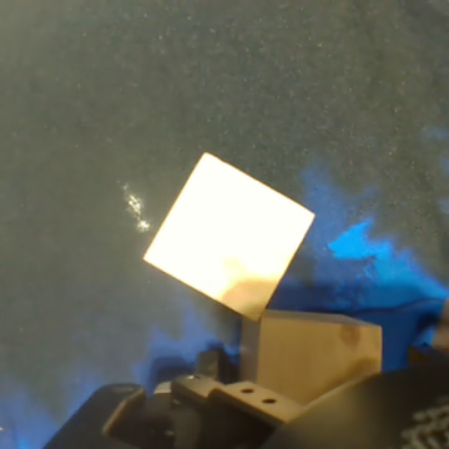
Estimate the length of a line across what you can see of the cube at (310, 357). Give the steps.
Actual size ~ 6.0 cm
Endpoints: (240, 354), (381, 362)
Size in the image = sqrt((381 - 240)**2 + (362 - 354)**2) = 141 px
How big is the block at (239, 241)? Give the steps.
Actual size ~ 5.0 cm
Endpoints: (174, 205), (286, 268)
Size in the image = sqrt((286 - 174)**2 + (268 - 205)**2) = 129 px
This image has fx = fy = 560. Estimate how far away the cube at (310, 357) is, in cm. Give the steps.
Depth = focal length * actual size / size in the image = 560 * 6.0 / 141 = 23.8 cm
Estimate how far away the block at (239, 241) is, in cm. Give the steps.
Depth = focal length * actual size / size in the image = 560 * 5.0 / 129 = 21.7 cm
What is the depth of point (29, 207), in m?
0.26
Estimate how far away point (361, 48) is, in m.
0.28
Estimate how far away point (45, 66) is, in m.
0.27
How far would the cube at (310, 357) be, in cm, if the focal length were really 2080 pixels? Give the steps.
Depth = focal length * actual size / size in the image = 2080 * 6.0 / 141 = 88.5 cm
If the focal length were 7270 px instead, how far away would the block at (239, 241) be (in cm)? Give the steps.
Depth = focal length * actual size / size in the image = 7270 * 5.0 / 129 = 281.8 cm
